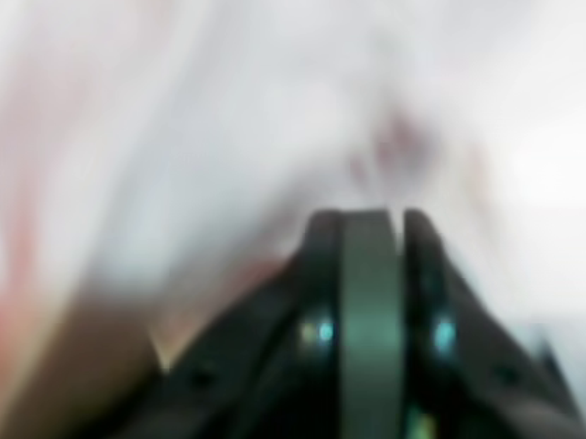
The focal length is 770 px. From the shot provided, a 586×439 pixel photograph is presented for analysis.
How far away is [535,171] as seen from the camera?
0.130 metres

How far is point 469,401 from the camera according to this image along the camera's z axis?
83 mm

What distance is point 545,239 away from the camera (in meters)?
0.129

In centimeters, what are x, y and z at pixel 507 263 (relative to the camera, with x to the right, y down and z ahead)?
(3.8, 0.8, 13.3)

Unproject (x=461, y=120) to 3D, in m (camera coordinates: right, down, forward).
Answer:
(0.030, -0.017, 0.136)

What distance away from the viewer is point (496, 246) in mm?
134

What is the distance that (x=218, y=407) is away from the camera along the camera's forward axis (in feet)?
0.272

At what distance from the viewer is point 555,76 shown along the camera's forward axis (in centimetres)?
12.7

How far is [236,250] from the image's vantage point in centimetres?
15.7

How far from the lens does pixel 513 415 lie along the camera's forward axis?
0.250 feet

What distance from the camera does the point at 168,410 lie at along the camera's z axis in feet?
0.272

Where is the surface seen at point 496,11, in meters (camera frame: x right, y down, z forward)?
(0.035, -0.035, 0.131)
